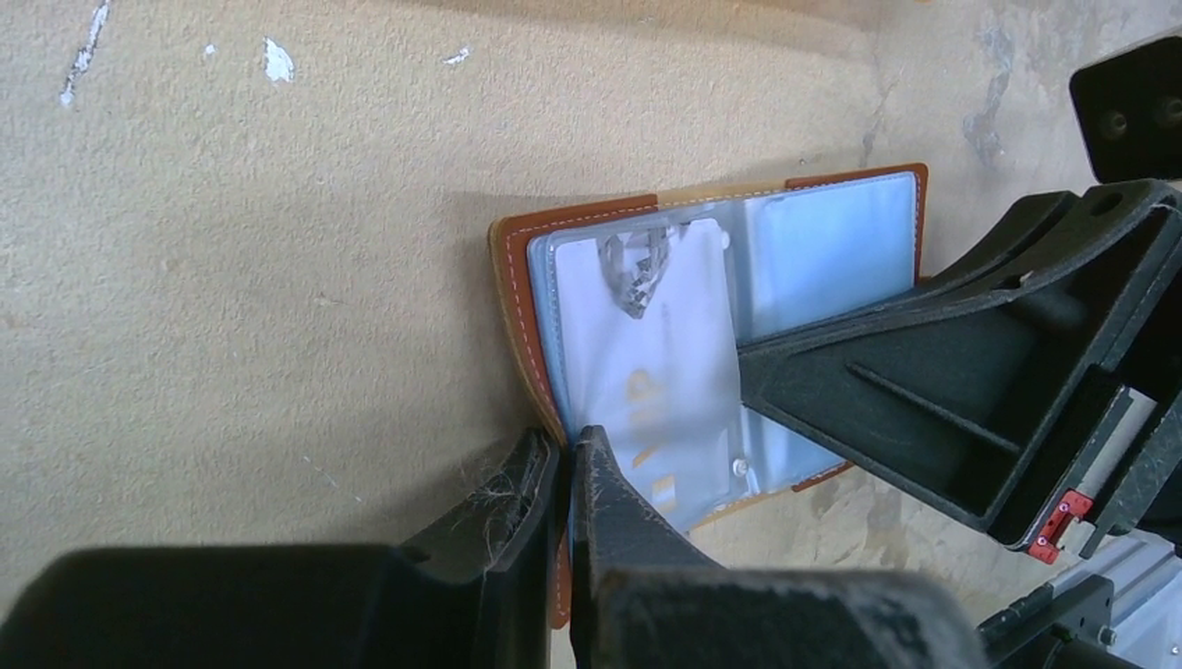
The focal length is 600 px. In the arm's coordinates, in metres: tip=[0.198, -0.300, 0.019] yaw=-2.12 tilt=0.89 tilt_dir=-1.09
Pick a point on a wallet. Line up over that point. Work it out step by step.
Wallet: at (650, 279)
Spot straight below the gripper: (547, 432)
Gap right in the picture ≈ 0.019 m
Gap up in the picture ≈ 0.040 m
Picture right, in the arm's axes = (cos(yaw), sin(yaw)) = (cos(-2.12), sin(-2.12)) = (-0.522, -0.853)
Picture up, in the arm's axes = (-sin(yaw), cos(yaw)) = (0.853, -0.522)
Move = gap right × picture right + gap up × picture up = 0.019 × (-0.522, -0.853) + 0.040 × (0.853, -0.522) = (0.024, -0.037) m
Goal = tip + move = (0.198, -0.300) + (0.024, -0.037) = (0.222, -0.337) m
Length of the move = √(0.024² + (-0.037)²) = 0.044 m
Lined up before moving (within 0.02 m)? 0.044 ≥ 0.02, so no
